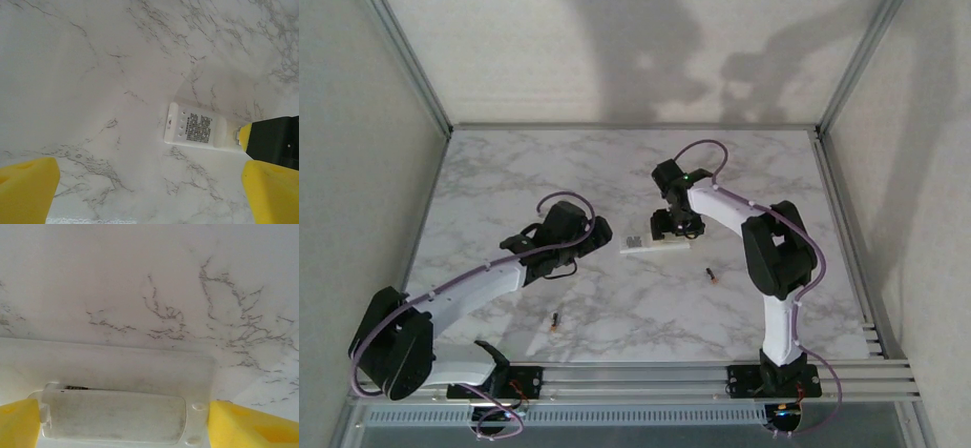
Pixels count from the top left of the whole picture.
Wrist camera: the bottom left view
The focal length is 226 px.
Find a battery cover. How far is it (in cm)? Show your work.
Pixel: (113, 414)
Edges: (48, 413), (186, 419)
Size in the image = √((186 − 48)² + (419 − 413)²) = 138 px
Actual size ≈ 5.8 cm
Distance = focal length × actual size ÷ size in the image = 226 × 5.8 ÷ 138 = 9.5 cm
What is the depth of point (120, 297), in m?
0.105
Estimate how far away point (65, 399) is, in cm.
9.4
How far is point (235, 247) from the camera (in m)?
0.096
